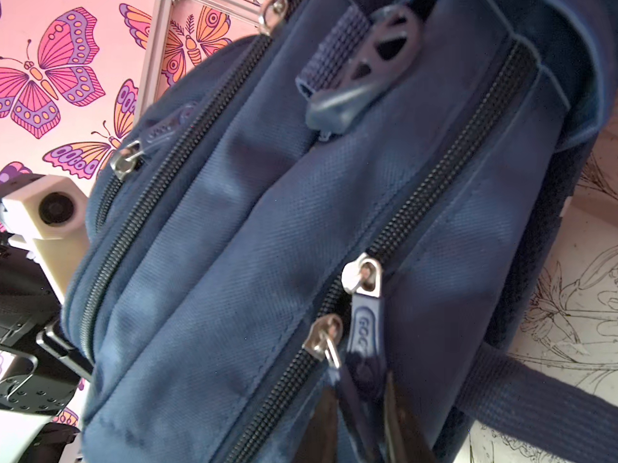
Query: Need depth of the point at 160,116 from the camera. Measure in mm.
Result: approximately 145 mm
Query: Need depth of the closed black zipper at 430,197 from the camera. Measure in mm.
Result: approximately 88 mm
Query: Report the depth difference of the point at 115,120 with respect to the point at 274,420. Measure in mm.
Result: approximately 664 mm
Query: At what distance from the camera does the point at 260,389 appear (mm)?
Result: approximately 99 mm
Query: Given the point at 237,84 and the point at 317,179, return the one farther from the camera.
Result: the point at 237,84
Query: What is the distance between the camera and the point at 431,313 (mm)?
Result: approximately 91 mm
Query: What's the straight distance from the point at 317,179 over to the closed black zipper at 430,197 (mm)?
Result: approximately 33 mm
